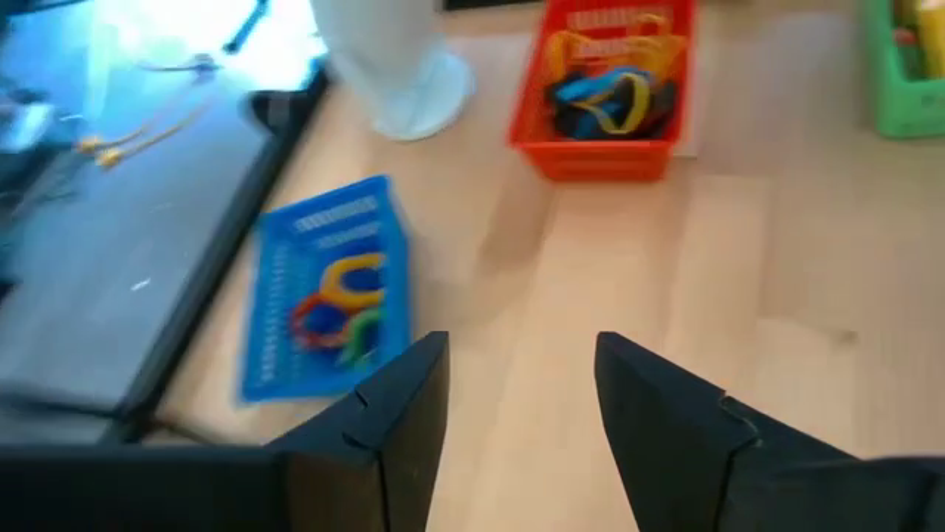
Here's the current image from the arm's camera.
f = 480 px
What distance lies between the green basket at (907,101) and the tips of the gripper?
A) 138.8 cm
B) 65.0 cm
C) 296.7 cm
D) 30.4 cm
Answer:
D
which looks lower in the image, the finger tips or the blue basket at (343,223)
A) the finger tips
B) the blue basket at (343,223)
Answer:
A
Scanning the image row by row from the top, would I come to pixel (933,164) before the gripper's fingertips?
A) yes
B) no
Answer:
A
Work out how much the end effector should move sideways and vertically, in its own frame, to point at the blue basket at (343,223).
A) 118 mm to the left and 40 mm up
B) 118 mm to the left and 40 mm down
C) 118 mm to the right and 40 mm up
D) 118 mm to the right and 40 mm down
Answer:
B
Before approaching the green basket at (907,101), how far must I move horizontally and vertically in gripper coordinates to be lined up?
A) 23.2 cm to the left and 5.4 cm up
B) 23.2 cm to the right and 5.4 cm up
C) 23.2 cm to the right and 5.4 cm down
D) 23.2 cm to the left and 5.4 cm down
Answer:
B
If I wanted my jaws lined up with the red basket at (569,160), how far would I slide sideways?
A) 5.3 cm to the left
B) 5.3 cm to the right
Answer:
B
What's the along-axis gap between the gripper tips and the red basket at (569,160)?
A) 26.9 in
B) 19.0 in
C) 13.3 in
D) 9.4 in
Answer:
D
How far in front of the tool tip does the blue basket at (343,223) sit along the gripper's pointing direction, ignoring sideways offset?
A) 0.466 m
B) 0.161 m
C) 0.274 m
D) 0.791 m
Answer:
C
